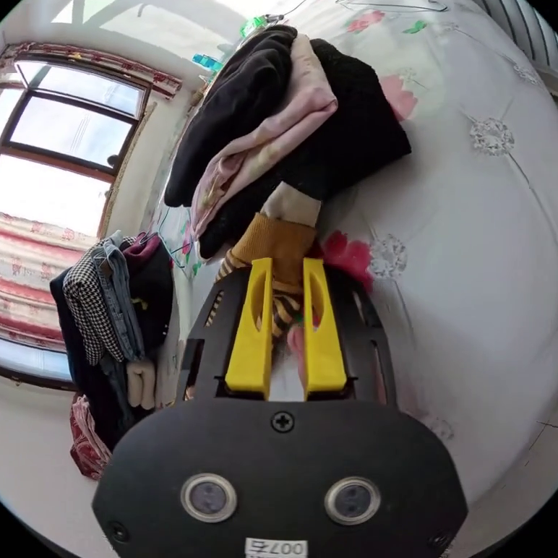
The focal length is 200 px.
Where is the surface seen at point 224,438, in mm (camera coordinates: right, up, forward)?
(-14, -42, 43)

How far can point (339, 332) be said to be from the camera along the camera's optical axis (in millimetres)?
77

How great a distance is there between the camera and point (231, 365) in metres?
0.067

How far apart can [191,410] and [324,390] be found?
42 millimetres

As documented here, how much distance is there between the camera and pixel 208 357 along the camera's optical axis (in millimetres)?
69

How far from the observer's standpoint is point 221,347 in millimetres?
73

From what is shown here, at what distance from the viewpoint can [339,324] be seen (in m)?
0.080

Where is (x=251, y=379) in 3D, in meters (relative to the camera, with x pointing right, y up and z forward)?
(-0.009, -0.034, 0.064)

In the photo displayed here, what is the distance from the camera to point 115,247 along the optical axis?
19.48 inches

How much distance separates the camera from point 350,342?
73 mm

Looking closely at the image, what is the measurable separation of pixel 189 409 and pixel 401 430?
61mm

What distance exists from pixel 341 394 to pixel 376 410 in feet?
0.052

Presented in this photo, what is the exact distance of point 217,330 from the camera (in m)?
0.079

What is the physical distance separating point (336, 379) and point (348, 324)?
0.024 meters

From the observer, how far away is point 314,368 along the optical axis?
6.6 centimetres

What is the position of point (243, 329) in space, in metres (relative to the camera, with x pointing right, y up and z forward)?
(-0.014, -0.020, 0.079)
